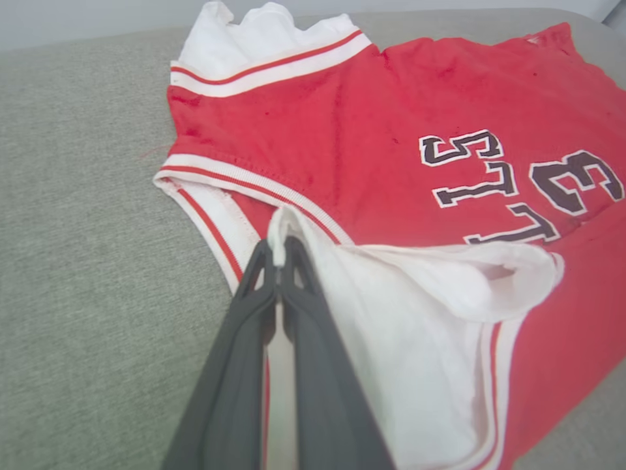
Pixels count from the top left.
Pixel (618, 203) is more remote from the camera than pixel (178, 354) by 90 millimeters.
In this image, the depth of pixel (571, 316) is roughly 169 millimeters.
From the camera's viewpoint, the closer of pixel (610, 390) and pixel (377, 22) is pixel (610, 390).
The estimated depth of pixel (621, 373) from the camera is 171 millimeters.
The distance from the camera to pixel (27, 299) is 128 millimeters.
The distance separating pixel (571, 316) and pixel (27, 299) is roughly 260 millimeters.
